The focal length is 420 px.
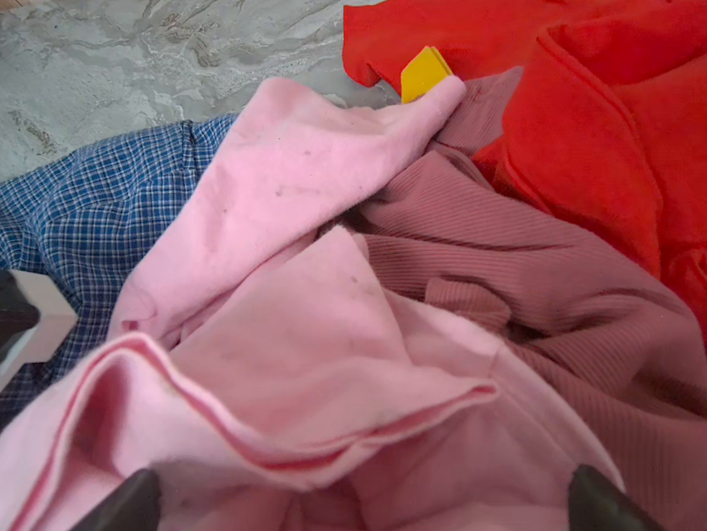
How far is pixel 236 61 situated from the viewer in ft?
1.285

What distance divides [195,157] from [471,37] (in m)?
0.205

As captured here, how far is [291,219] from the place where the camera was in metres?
0.183

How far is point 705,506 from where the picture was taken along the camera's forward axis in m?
0.107

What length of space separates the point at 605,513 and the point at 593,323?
0.062 meters

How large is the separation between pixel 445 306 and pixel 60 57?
56.9 centimetres

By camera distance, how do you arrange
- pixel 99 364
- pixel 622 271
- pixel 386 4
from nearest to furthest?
pixel 99 364 < pixel 622 271 < pixel 386 4

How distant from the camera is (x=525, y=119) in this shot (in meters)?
0.155

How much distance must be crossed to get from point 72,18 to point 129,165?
416 mm

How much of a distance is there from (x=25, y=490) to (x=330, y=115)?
0.165 metres

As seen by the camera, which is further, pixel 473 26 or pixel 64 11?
pixel 64 11

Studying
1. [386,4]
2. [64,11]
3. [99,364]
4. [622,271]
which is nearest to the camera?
[99,364]

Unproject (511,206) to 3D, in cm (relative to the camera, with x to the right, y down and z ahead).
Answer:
(5.5, -1.9, 14.3)

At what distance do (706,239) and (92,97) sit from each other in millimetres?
518

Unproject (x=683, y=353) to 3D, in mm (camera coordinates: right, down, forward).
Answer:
(97, 24, 122)

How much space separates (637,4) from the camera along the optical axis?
0.611 feet

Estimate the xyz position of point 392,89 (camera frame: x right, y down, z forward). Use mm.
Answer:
(30, -129, 322)

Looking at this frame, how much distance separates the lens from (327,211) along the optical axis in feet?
0.597

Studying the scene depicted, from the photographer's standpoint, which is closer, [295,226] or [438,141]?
[295,226]

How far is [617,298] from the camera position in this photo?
0.417 feet

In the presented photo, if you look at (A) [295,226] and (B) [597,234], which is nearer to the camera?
(B) [597,234]

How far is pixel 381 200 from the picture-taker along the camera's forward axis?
188 mm

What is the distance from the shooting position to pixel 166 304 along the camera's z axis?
19.9 cm
